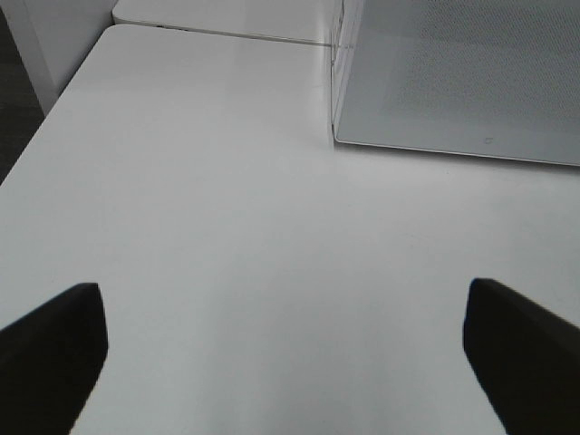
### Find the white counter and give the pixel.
column 209, row 227

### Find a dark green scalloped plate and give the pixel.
I can't spot any dark green scalloped plate.

